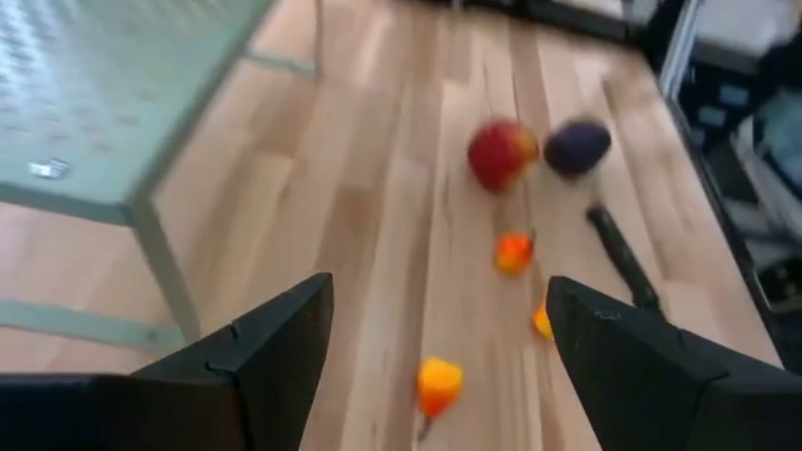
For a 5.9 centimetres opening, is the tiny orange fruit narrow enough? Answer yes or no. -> Yes
